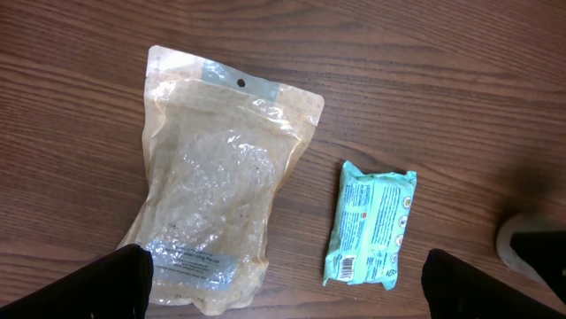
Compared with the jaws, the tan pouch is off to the left.
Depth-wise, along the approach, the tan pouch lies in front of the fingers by 16.9 cm.
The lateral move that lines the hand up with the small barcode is 6.4 cm to the right.
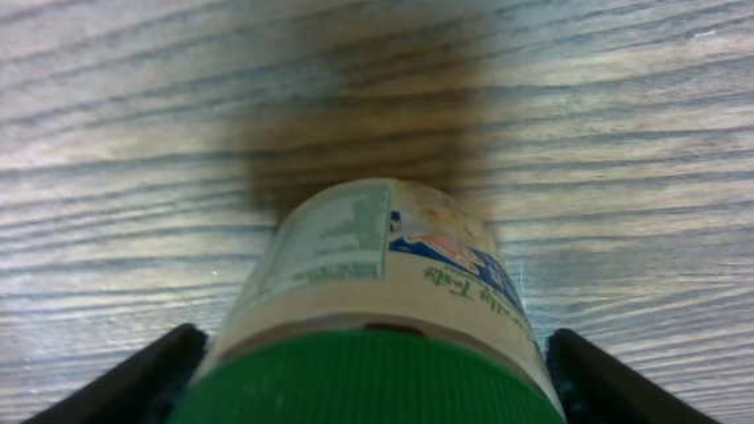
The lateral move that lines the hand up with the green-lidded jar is 0.1 cm to the left.
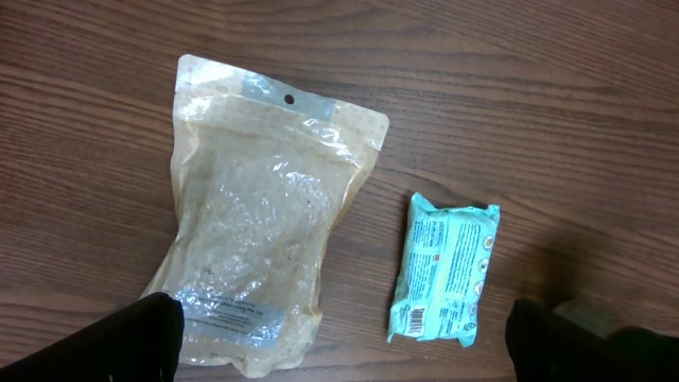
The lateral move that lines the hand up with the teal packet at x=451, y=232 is 8.9 cm to the right.
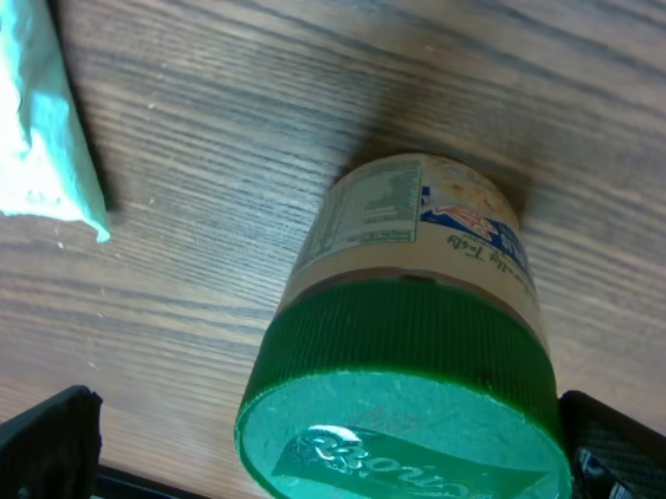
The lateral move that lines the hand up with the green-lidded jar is 1.1 cm to the right.
